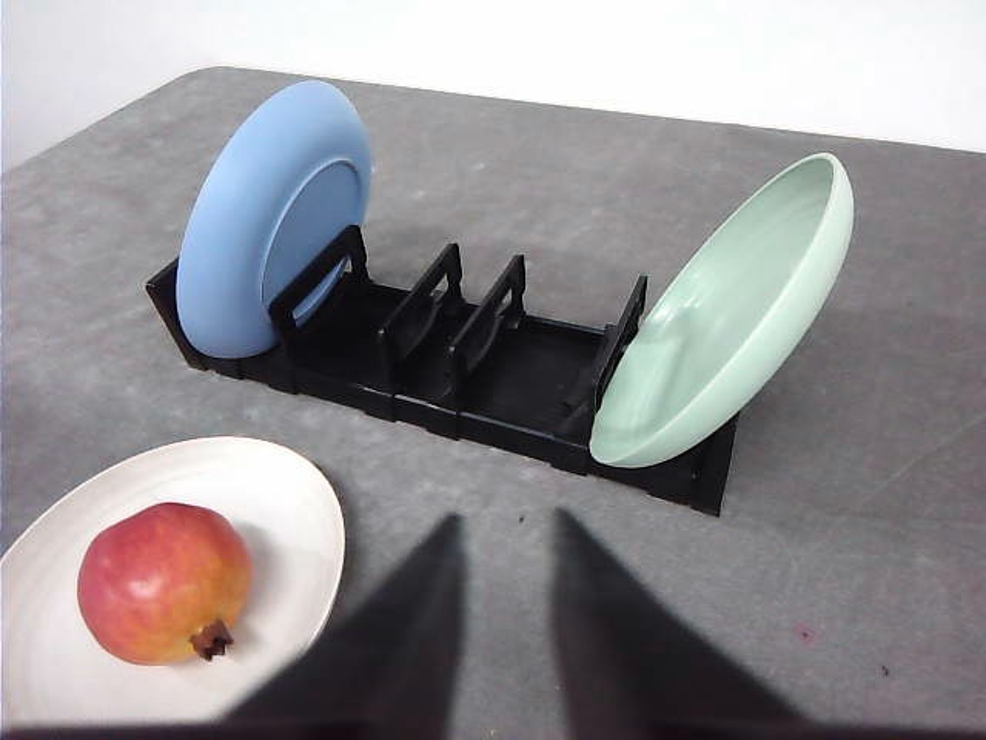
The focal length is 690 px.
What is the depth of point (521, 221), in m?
0.65
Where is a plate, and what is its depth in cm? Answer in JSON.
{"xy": [747, 296], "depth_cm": 41.7}
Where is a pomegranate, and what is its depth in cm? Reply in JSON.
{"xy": [162, 574], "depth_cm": 32.9}
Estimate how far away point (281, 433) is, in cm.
48.3
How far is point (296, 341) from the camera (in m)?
0.50
